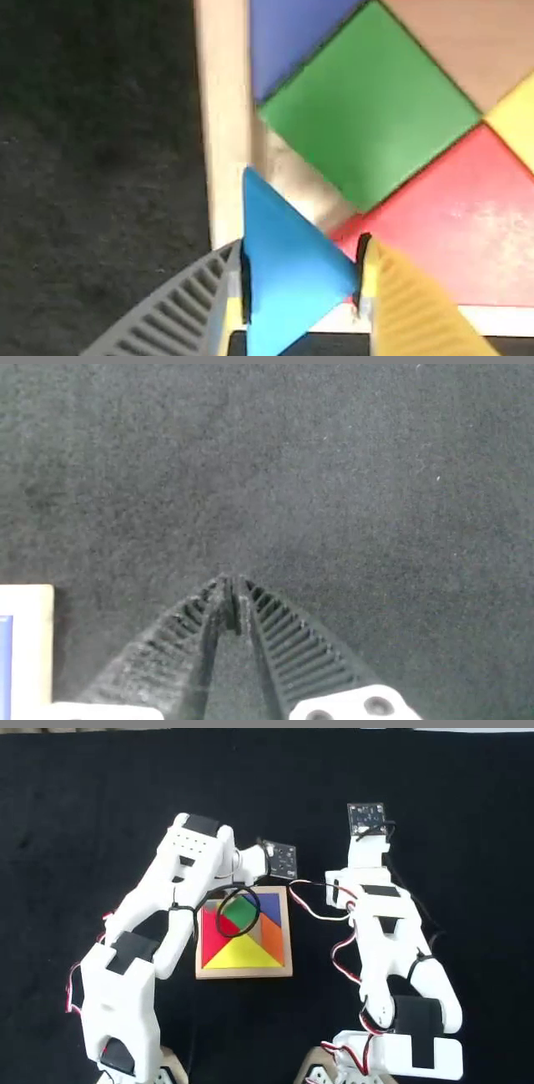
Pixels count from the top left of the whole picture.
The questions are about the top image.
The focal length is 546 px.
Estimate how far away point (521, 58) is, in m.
0.115
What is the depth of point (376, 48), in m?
0.116
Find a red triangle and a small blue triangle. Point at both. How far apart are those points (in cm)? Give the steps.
Red triangle: pixel (485, 237), depth ≈ 13.1 cm
Small blue triangle: pixel (280, 296), depth ≈ 11.7 cm
Difference across the image ≈ 5.0 cm
Depth difference = 13.1 - 11.7 = 1.4 cm
Distance = √(difference across the image² + depth difference²) = √(5.0² + 1.4²) = 5.2 cm
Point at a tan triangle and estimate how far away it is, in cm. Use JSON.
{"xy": [498, 31], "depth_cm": 11.3}
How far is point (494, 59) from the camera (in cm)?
11.6
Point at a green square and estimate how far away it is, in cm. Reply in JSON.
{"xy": [372, 116], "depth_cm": 12.2}
